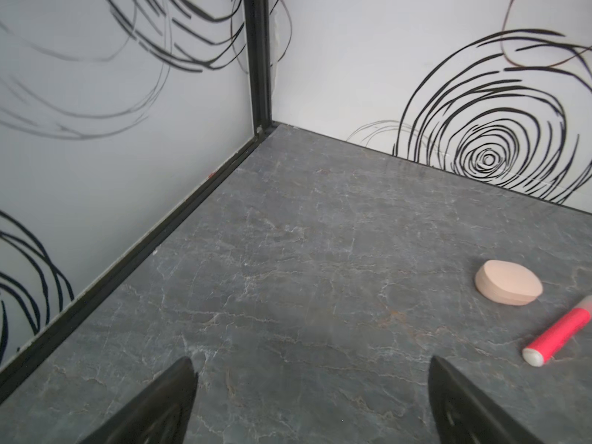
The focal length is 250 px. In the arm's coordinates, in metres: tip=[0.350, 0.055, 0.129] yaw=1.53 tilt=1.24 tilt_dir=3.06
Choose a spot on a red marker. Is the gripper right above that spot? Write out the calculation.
Red marker: at (540, 350)
Spot straight below the gripper: (293, 421)
Error right in the image ≈ 0.223 m
Error up in the image ≈ 0.048 m
Image right, in the arm's axes = (cos(yaw), sin(yaw)) = (cos(1.53), sin(1.53)) = (0.041, 0.999)
Image up, in the arm's axes = (-sin(yaw), cos(yaw)) = (-0.999, 0.041)
Move = error right · image right + error up · image up = 0.223 · (0.041, 0.999) + 0.048 · (-0.999, 0.041) = (-0.039, 0.225) m
New position = tip + move = (0.350, 0.055) + (-0.039, 0.225) = (0.311, 0.280) m
Length of the move = √((-0.039)² + 0.225²) = 0.228 m
Lined up (within 0.02 m)? 0.228 ≥ 0.02, so no
